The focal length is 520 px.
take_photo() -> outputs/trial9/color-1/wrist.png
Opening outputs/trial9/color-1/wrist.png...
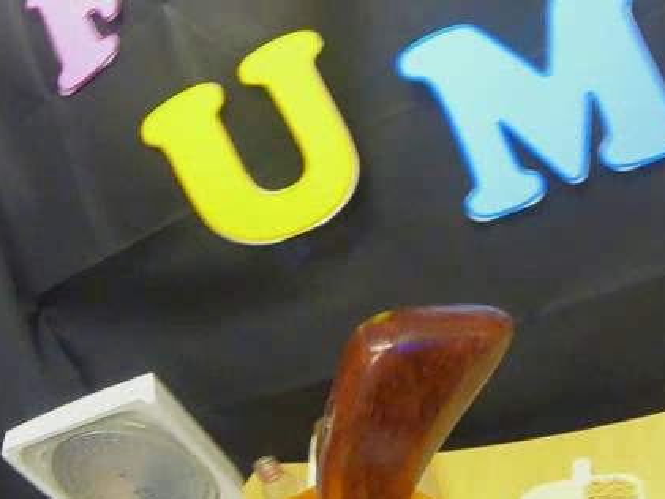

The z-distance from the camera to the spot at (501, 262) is 26.4 inches.
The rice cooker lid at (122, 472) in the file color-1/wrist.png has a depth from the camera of 17.4 inches.
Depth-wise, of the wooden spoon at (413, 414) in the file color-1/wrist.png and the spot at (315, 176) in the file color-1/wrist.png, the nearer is the wooden spoon at (413, 414) in the file color-1/wrist.png.
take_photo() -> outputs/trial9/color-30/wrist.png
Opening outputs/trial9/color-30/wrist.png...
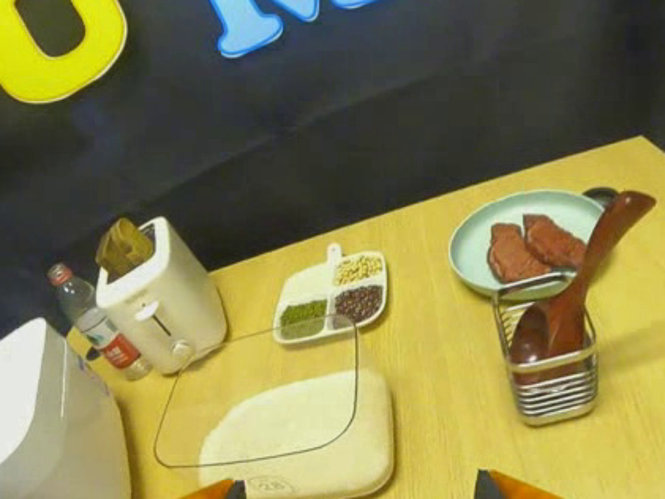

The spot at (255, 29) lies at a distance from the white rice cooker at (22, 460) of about 28.9 inches.
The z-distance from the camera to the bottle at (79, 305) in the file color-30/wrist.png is 24.0 inches.
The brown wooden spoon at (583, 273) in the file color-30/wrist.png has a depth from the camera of 13.2 inches.
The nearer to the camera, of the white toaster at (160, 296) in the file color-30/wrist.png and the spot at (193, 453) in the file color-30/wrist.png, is the spot at (193, 453) in the file color-30/wrist.png.
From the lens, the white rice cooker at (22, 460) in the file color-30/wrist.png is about 14.3 inches away.
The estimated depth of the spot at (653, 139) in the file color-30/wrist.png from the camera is 28.8 inches.
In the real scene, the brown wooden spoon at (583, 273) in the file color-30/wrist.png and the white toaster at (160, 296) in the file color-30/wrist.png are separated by 18.7 inches, point to point.
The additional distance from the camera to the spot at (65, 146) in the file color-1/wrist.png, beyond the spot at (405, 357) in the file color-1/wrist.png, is 29.2 inches.
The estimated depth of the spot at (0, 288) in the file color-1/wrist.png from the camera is 36.7 inches.
